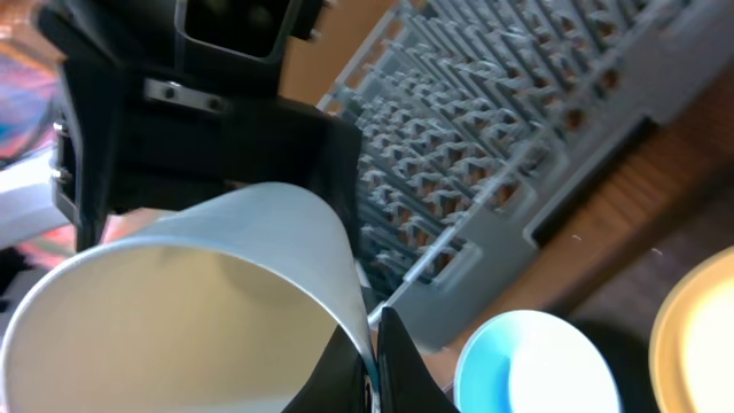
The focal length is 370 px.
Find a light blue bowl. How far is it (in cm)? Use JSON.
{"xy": [531, 368], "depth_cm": 31.7}
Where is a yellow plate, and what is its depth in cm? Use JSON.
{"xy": [692, 343], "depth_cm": 24.2}
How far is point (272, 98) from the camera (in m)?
0.18
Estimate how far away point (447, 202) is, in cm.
46.9
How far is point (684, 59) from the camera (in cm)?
30.7
